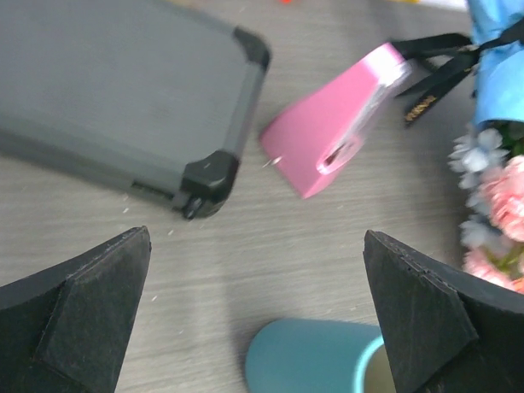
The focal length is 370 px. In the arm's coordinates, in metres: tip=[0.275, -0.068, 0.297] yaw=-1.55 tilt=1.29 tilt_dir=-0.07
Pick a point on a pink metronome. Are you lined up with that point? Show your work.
Pink metronome: pixel (313, 137)
Going straight down, the gripper lands at: (181, 305)
Gap right in the image ≈ 0.124 m
Gap up in the image ≈ 0.174 m
Image right, in the arm's axes = (cos(yaw), sin(yaw)) = (cos(-1.55), sin(-1.55)) = (0.021, -1.000)
Image up, in the arm's axes = (-sin(yaw), cos(yaw)) = (1.000, 0.021)
Move = gap right * image right + gap up * image up = 0.124 * (0.021, -1.000) + 0.174 * (1.000, 0.021) = (0.177, -0.120) m
Target = tip + move = (0.275, -0.068) + (0.177, -0.120) = (0.452, -0.188) m
Distance to move = sqrt(0.177^2 + (-0.120)^2) = 0.214 m
Lined up (within 0.02 m)? 0.214 >= 0.02, so no
